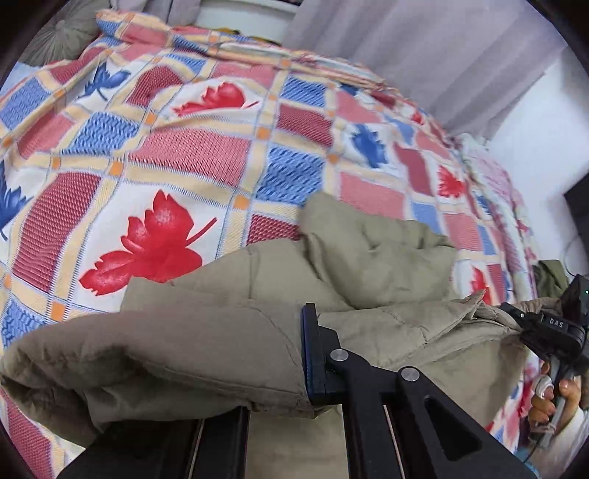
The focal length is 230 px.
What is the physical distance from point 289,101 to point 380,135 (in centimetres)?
20.4

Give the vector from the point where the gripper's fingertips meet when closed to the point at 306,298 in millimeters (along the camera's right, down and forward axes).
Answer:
(9, 9, 86)

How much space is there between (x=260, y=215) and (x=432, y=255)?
0.782 feet

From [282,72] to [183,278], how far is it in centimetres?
47.1

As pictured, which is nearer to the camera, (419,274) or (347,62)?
(419,274)

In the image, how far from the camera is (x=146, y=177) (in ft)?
0.689

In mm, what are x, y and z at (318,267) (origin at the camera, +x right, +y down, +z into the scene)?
(23, 16, 241)

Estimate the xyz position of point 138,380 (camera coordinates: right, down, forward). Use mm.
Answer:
(-69, 55, 69)

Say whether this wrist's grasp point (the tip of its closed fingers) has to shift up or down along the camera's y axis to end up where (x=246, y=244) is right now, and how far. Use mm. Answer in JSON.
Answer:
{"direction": "up", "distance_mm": 43}

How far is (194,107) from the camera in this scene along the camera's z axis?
0.271 metres

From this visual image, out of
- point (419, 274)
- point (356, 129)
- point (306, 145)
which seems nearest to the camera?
point (419, 274)

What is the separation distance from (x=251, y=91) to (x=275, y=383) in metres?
0.437

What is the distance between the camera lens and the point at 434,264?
0.888 ft

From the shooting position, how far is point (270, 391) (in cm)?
7.0

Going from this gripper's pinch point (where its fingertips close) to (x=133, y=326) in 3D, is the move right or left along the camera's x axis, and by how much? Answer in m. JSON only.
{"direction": "left", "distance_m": 0.075}

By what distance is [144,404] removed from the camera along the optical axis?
6.3 centimetres

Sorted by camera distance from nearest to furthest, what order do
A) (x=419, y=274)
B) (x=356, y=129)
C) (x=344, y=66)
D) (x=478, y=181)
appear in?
(x=419, y=274) < (x=356, y=129) < (x=344, y=66) < (x=478, y=181)

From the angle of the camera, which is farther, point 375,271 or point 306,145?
point 306,145

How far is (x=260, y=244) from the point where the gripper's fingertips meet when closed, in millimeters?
114

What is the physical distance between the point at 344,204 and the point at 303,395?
0.236 metres

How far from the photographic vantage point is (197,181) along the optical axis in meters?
0.235

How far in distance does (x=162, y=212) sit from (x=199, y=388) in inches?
8.04

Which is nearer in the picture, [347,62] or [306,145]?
[306,145]

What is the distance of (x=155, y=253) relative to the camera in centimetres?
20.3

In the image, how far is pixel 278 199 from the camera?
0.974 feet

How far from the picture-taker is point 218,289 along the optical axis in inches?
7.51

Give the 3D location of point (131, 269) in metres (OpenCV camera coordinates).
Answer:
(-0.166, 0.017, 0.185)
